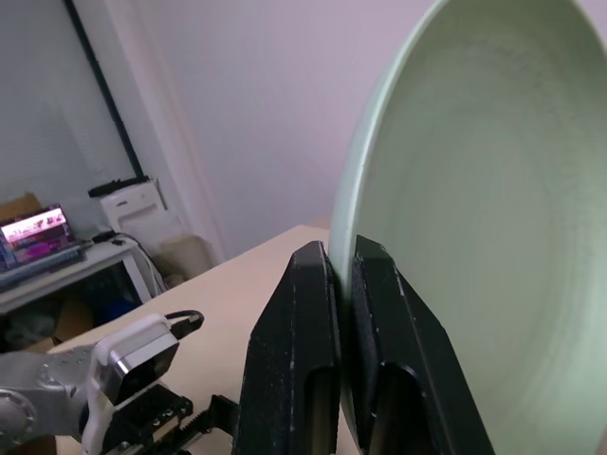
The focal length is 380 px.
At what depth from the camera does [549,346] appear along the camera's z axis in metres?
0.16

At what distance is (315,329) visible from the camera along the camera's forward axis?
0.210ft

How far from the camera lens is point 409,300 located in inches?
2.70

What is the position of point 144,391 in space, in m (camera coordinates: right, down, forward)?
(-0.096, 0.103, 0.232)

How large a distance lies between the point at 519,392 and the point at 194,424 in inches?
7.90

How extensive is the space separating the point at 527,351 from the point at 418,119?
0.371 ft

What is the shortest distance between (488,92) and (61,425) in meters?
0.33

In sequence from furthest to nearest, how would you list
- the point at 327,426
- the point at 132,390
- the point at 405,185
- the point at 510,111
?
the point at 132,390, the point at 510,111, the point at 405,185, the point at 327,426

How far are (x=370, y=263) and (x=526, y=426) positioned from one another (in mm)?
125

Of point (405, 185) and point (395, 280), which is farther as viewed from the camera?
point (405, 185)

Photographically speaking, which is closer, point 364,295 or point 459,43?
point 364,295

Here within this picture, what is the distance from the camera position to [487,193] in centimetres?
14.5

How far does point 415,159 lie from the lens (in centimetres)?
12.2

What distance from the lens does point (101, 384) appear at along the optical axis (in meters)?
0.21

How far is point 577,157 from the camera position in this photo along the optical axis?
168 mm

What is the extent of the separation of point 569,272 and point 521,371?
0.05 meters

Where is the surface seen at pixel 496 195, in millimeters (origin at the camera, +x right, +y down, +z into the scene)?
(79, -13, 148)

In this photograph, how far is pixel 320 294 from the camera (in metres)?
0.07

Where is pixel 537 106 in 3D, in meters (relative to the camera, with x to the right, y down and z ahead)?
(0.100, -0.051, 0.156)

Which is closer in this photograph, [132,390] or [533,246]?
[533,246]

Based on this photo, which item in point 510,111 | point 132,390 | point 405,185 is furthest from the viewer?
point 132,390

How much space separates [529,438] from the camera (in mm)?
143

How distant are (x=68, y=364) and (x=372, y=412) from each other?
28.9cm
